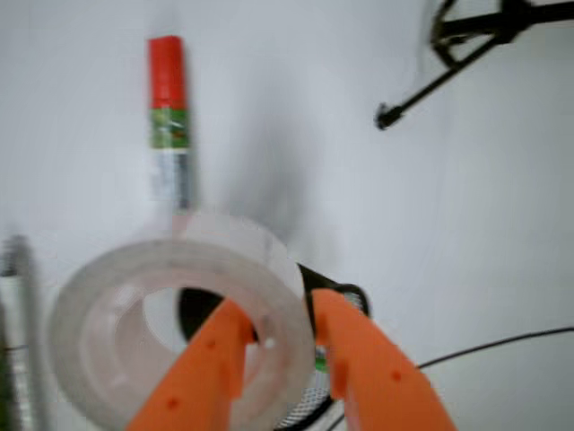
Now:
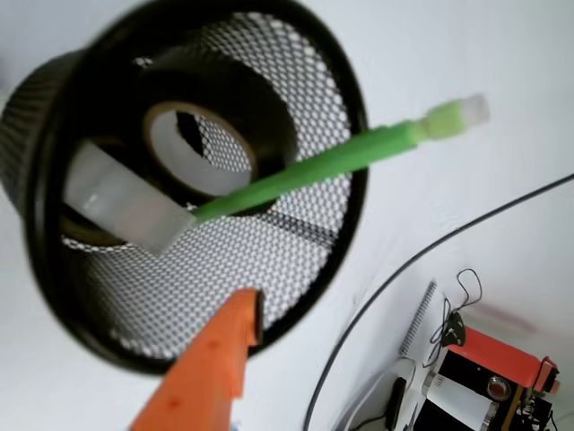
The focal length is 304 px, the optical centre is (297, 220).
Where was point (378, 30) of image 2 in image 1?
[386, 217]
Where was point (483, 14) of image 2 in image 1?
[461, 207]
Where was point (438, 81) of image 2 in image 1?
[424, 245]
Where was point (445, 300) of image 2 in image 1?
out of view
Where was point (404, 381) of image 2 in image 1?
out of view
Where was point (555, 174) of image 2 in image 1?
[513, 332]
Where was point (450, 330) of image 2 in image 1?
out of view
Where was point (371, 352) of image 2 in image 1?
out of view
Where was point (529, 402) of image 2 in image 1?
out of view
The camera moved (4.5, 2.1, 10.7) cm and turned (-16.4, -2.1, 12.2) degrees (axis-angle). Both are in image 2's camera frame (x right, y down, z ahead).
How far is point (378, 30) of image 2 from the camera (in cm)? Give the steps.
In image 1: (386, 217)
Lens distortion: small
With the camera's turn undone = (386, 217) rotated by (16.4, 2.1, -12.2) degrees = (391, 106)
Parallax in y = 106 - 30 = 76 px
Pixels from centre = 106 - 220 = -114 px
Depth = (focal length · move down - pixels from centre · move ahead) / parallax = (304 · 2.1 - (-114) · 10.7) / 76 = (638.4 - (-1219.8)) / 76 = 1858.2 / 76 = 24.4 cm
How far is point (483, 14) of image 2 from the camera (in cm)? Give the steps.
In image 1: (461, 207)
Lens distortion: small
With the camera's turn undone = (461, 207) rotated by (16.4, 2.1, -12.2) degrees = (472, 75)
Parallax in y = 75 - 14 = 61 px
Pixels from centre = 75 - 220 = -145 px
Depth = (focal length · move down - pixels from centre · move ahead) / parallax = (304 · 2.1 - (-145) · 10.7) / 61 = (638.4 - (-1551.5)) / 61 = 2189.9 / 61 = 35.9 cm
